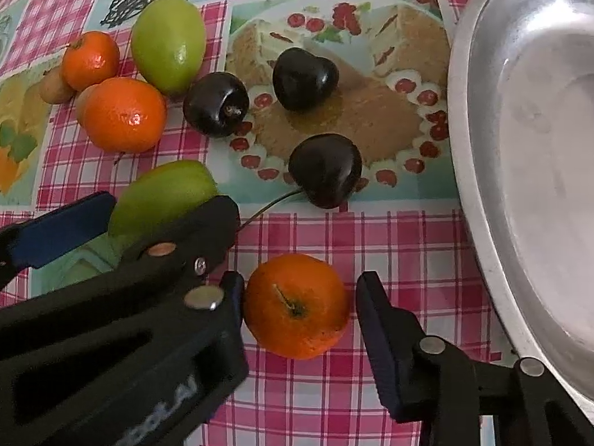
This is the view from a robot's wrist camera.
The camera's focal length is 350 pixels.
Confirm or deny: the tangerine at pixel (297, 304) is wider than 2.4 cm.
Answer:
Yes
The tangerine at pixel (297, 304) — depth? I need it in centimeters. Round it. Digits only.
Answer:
10
